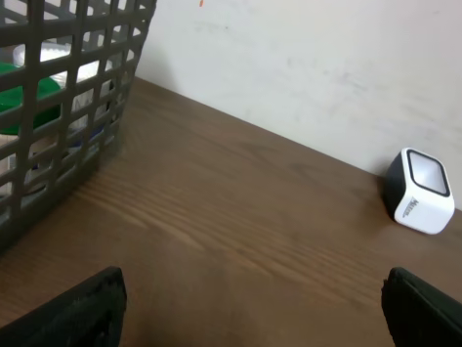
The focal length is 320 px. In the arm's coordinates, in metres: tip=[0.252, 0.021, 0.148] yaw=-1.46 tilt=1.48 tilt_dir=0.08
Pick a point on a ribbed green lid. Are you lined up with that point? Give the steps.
Ribbed green lid: pixel (1, 102)
Going straight down, the gripper lands: below the image
Offset right in the image ~ -0.158 m
Offset up in the image ~ 0.134 m
Image right, in the arm's axes = (cos(yaw), sin(yaw)) = (cos(-1.46), sin(-1.46)) = (0.111, -0.994)
Image up, in the arm's axes = (-sin(yaw), cos(yaw)) = (0.994, 0.111)
Move = offset right * image right + offset up * image up = -0.158 * (0.111, -0.994) + 0.134 * (0.994, 0.111) = (0.116, 0.172) m
Target = tip + move = (0.252, 0.021) + (0.116, 0.172) = (0.368, 0.193) m
Distance to move = sqrt(0.116**2 + 0.172**2) = 0.207 m
Lined up (within 0.02 m)? 0.207 >= 0.02, so no
